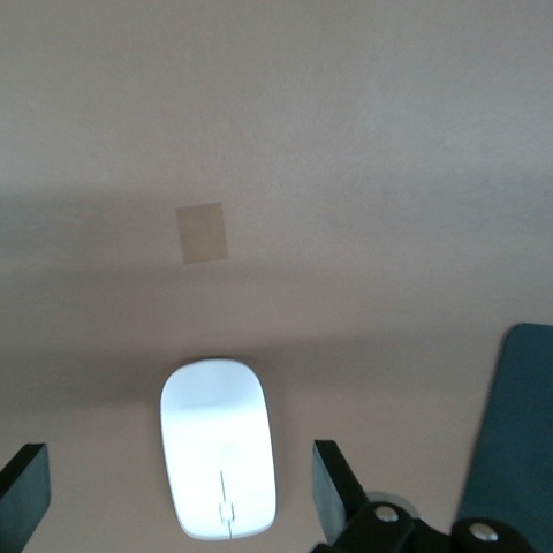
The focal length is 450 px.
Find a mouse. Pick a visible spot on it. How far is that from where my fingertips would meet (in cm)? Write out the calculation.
Where the fingertips would meet: pixel (182, 450), depth: about 16.4 cm
Mouse: pixel (216, 437), depth: about 24.5 cm
Forward = object depth - fingertip depth = 24.5 - 16.4 = 8.1 cm
Right of the fingertips: about 1.3 cm
Down from the fingertips: about 2.3 cm
Straight-line distance = sqrt(forward^2 + right^2 + down^2) = sqrt(8.1^2 + 1.3^2 + 2.3^2) = 8.5 cm
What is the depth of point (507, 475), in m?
0.273
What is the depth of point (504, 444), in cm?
26.8
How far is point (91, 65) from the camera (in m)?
0.218
